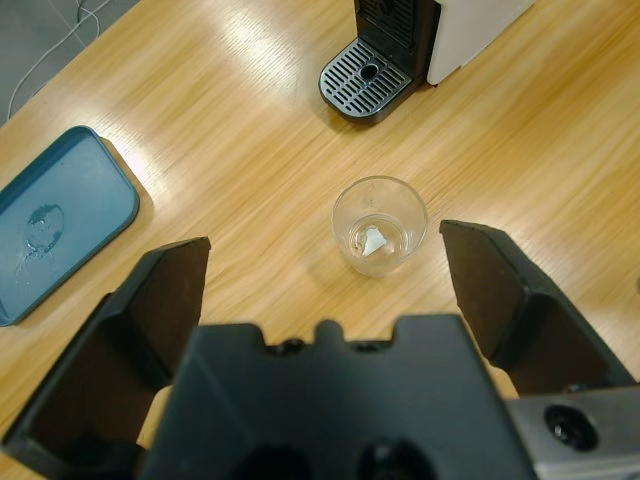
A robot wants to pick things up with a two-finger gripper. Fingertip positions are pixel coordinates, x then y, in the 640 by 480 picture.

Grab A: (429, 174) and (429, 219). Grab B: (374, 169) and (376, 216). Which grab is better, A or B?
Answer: B

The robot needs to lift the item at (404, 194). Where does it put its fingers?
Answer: [[328, 214], [432, 223]]

